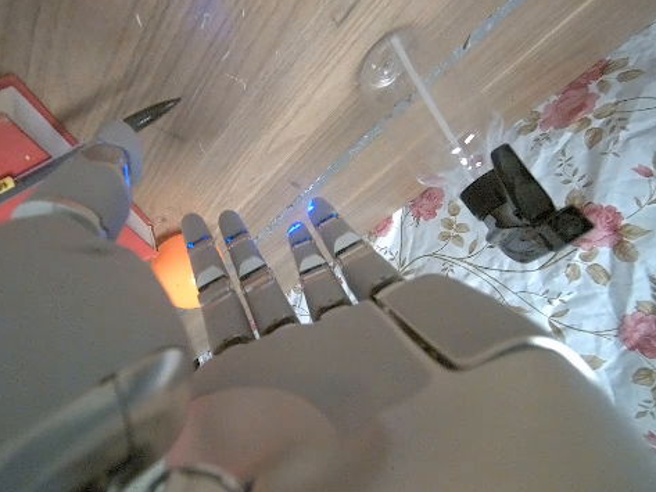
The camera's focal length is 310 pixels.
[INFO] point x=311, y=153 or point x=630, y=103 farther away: point x=630, y=103
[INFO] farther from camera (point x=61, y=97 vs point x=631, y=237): point x=631, y=237
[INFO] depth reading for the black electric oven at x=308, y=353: black electric oven not visible
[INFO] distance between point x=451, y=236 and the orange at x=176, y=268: 433 mm
